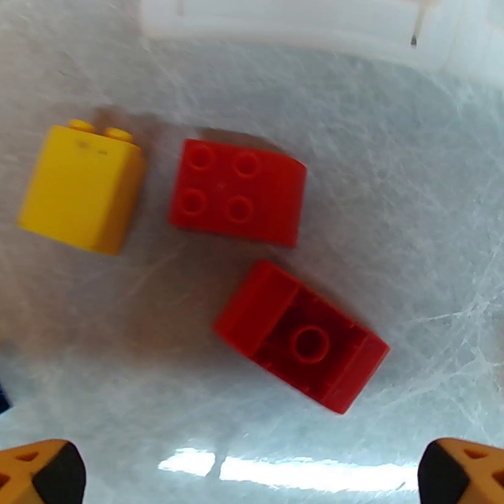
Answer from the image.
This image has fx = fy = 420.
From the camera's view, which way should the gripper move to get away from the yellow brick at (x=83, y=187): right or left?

right

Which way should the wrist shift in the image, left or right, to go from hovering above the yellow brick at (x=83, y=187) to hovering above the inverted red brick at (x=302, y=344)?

right

